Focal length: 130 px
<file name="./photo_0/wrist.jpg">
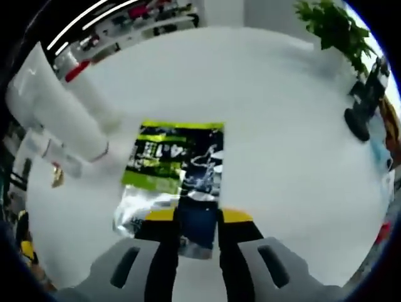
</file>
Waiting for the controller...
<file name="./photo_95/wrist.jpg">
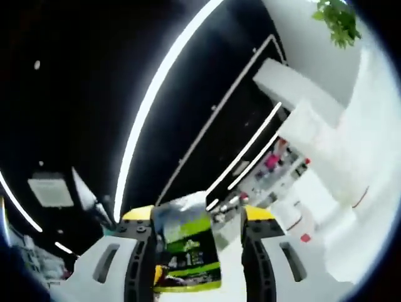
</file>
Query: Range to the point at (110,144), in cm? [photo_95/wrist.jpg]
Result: 212.7
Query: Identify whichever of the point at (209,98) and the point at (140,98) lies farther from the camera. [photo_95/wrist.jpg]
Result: point at (209,98)
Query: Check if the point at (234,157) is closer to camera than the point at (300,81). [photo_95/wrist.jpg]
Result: no
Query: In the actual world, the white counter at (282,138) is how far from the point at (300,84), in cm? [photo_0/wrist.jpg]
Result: 19.8
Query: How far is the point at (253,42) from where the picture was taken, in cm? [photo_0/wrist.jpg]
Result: 37.5
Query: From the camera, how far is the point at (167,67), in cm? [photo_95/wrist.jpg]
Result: 142.4
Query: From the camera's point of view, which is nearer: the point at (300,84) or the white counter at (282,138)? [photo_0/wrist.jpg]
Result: white counter at (282,138)
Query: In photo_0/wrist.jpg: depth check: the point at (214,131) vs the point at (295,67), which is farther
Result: point at (295,67)
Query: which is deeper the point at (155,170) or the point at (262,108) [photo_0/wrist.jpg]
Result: point at (262,108)
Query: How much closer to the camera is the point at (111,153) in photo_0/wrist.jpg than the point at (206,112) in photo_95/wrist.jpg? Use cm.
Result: 264.3
